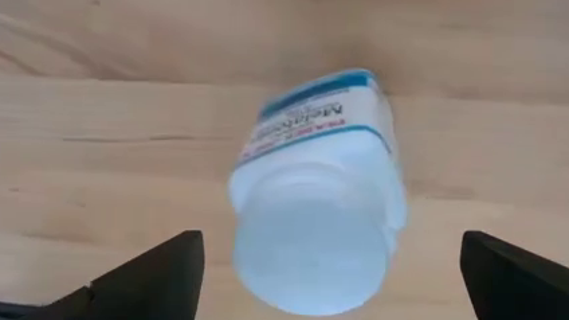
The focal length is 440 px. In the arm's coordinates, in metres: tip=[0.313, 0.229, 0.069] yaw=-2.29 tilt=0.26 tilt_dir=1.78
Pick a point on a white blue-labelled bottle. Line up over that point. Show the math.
White blue-labelled bottle: at (320, 190)
Where the gripper would land: (338, 246)
Offset right in the image ≈ -0.005 m
Offset up in the image ≈ 0.017 m
Image right, in the arm's axes = (cos(yaw), sin(yaw)) = (cos(-2.29), sin(-2.29)) = (-0.659, -0.752)
Image up, in the arm's axes = (-sin(yaw), cos(yaw)) = (0.752, -0.659)
Move = offset right * image right + offset up * image up = -0.005 * (-0.659, -0.752) + 0.017 * (0.752, -0.659) = (0.016, -0.007) m
New position = tip + move = (0.313, 0.229) + (0.016, -0.007) = (0.329, 0.222) m
Length of the move = sqrt(0.016^2 + (-0.007)^2) = 0.017 m
Already lined up (within 0.02 m)? 0.017 < 0.02, so yes
